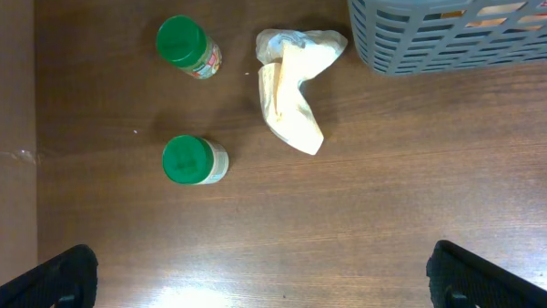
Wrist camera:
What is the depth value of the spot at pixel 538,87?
370 mm

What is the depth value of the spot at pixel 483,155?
380 mm

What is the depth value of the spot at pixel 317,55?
391 mm

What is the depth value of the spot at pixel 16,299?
64 mm

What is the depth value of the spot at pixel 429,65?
345 mm

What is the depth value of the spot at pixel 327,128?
433 mm

